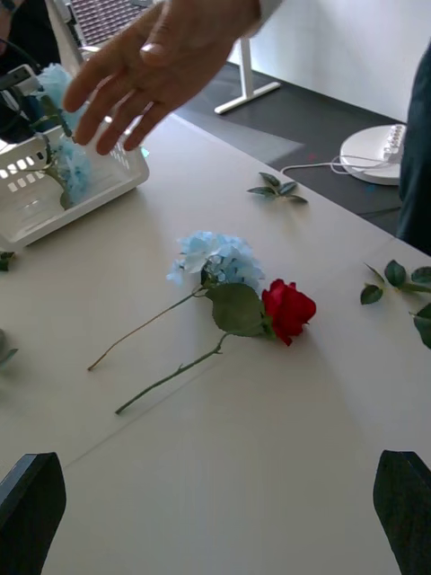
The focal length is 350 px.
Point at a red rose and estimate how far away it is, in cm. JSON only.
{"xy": [287, 310], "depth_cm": 48.8}
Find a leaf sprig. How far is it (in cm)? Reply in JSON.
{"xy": [417, 280], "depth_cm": 54.1}
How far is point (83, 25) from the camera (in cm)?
393.8
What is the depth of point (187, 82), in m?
0.36
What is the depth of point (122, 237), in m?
0.75
